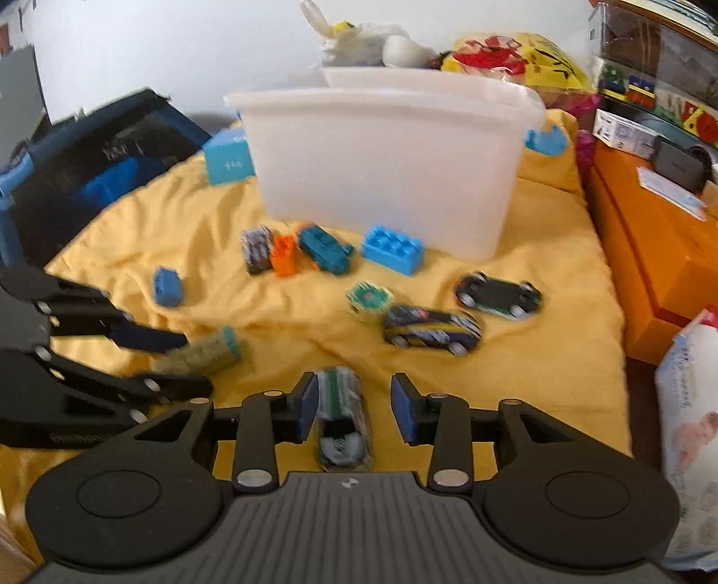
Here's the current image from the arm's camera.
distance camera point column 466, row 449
Approximately 6.7 centimetres.
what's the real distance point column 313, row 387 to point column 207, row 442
Approximately 5.1 centimetres.
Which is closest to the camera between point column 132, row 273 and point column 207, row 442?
Point column 207, row 442.
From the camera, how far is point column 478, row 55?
Approximately 36.9 centimetres.
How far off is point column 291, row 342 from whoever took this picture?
Approximately 21.2 centimetres.
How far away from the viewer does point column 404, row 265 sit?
Approximately 25.6 centimetres.
